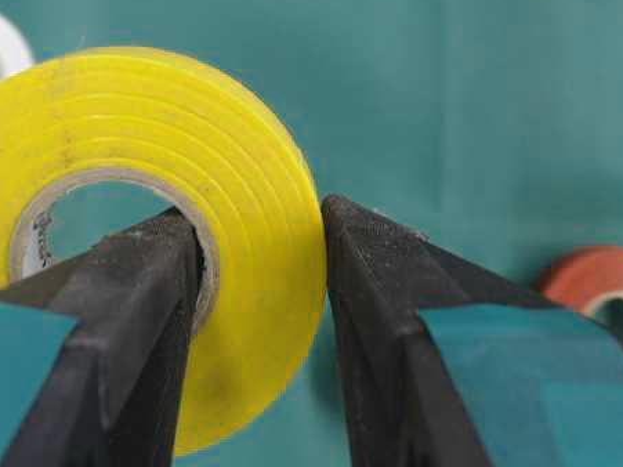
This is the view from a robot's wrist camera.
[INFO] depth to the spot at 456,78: 40 centimetres
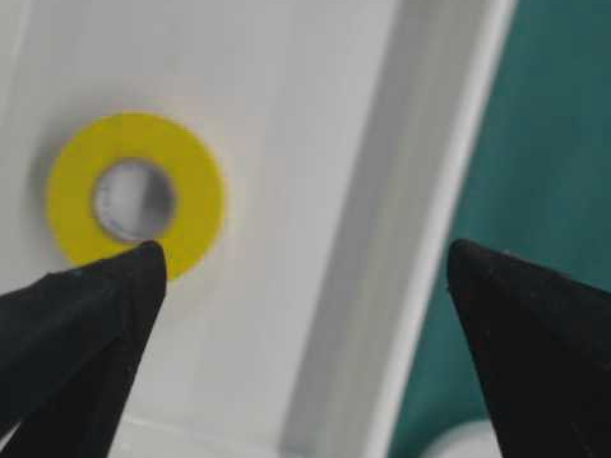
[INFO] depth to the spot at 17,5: 35 centimetres
